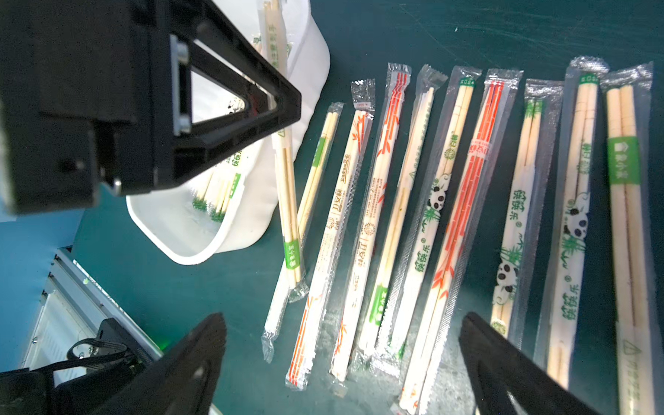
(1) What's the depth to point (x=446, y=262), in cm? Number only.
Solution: 18.3
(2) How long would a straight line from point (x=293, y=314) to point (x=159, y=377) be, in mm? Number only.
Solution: 173
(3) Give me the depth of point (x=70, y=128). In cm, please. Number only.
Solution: 6.9
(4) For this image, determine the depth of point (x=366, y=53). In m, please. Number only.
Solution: 0.236
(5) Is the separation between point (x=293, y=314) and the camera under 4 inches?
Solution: No
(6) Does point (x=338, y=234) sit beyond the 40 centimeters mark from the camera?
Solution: No
